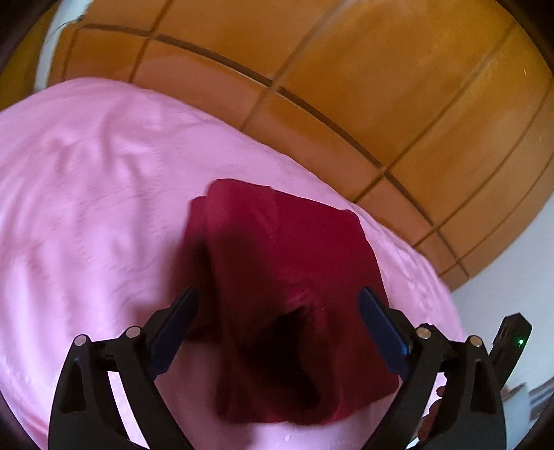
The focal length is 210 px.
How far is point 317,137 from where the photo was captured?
0.537m

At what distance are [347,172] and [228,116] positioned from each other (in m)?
0.379

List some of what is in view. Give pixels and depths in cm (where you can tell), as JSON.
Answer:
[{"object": "pink bedspread", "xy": [97, 180], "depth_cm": 17.9}, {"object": "dark red garment", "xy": [284, 277]}]

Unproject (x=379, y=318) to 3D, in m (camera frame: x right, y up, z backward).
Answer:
(0.047, -0.040, -0.084)

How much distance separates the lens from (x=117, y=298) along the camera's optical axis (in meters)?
0.136

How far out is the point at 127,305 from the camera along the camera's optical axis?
0.453ft

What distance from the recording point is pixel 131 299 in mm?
144

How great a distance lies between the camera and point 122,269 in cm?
15.3

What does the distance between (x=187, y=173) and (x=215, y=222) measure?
13.9cm

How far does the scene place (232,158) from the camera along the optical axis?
37.2cm

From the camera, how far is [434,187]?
0.595 meters

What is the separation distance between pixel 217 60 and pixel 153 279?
1.700 ft

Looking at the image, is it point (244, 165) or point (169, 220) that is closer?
point (169, 220)

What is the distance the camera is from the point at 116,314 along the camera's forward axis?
0.127 metres

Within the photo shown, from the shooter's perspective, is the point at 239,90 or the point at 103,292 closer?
the point at 103,292

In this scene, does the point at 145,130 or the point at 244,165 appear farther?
the point at 244,165

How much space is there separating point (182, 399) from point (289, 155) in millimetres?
590

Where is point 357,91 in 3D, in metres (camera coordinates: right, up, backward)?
(0.206, 0.357, -0.431)
